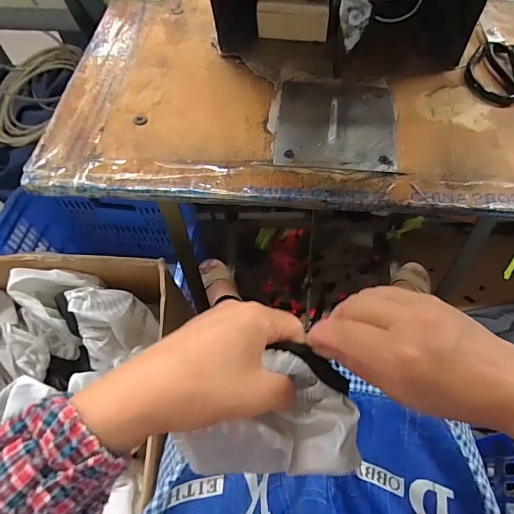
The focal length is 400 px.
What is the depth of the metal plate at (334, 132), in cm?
43.6
